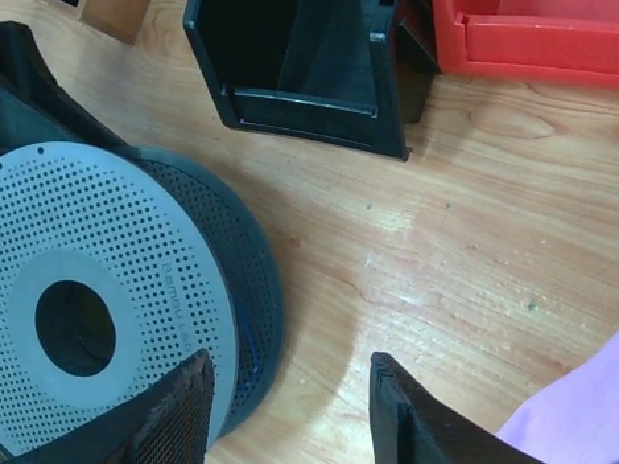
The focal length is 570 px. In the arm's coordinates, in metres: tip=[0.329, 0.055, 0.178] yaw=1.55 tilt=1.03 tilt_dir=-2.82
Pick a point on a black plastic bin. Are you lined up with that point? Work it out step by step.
Black plastic bin: at (310, 44)
Going straight down, the gripper lands at: (461, 350)
Gap right in the picture ≈ -0.087 m
Gap up in the picture ≈ 0.184 m
Picture right, in the arm's axes = (cos(yaw), sin(yaw)) = (cos(1.55), sin(1.55)) = (0.021, 1.000)
Picture up, in the arm's axes = (-sin(yaw), cos(yaw)) = (-1.000, 0.021)
Move = gap right * picture right + gap up * picture up = -0.087 * (0.021, 1.000) + 0.184 * (-1.000, 0.021) = (-0.186, -0.083) m
Target = tip + move = (0.329, 0.055) + (-0.186, -0.083) = (0.143, -0.028) m
Length of the move = sqrt((-0.186)^2 + (-0.083)^2) = 0.204 m
Lined up (within 0.02 m)? 0.204 >= 0.02, so no
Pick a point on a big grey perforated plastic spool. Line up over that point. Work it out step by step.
Big grey perforated plastic spool: at (81, 288)
Going straight down, the gripper lands at: (461, 350)
Gap right in the picture ≈ -0.185 m
Gap up in the picture ≈ 0.033 m
Picture right, in the arm's axes = (cos(yaw), sin(yaw)) = (cos(1.55), sin(1.55)) = (0.021, 1.000)
Picture up, in the arm's axes = (-sin(yaw), cos(yaw)) = (-1.000, 0.021)
Move = gap right * picture right + gap up * picture up = -0.185 * (0.021, 1.000) + 0.033 * (-1.000, 0.021) = (-0.037, -0.184) m
Target = tip + move = (0.329, 0.055) + (-0.037, -0.184) = (0.292, -0.129) m
Length of the move = sqrt((-0.037)^2 + (-0.184)^2) = 0.188 m
Lined up before the move (within 0.02 m)? 0.188 >= 0.02, so no
